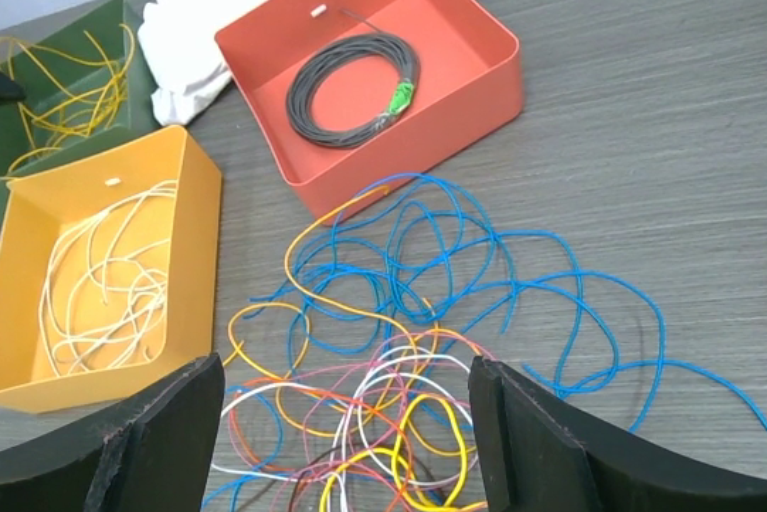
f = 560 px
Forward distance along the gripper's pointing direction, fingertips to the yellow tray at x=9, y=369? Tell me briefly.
6.6 inches along the approach axis.
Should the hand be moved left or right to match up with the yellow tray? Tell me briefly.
left
